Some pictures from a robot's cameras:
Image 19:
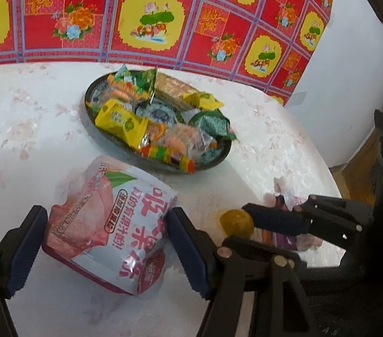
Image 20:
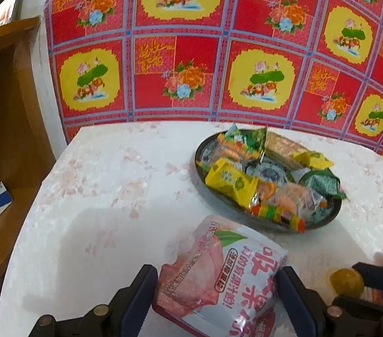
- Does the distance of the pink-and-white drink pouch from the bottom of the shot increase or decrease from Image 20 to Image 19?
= increase
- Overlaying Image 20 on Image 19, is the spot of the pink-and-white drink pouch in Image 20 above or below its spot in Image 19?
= below
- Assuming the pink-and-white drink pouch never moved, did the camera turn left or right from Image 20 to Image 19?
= right
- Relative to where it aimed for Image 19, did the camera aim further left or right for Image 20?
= left
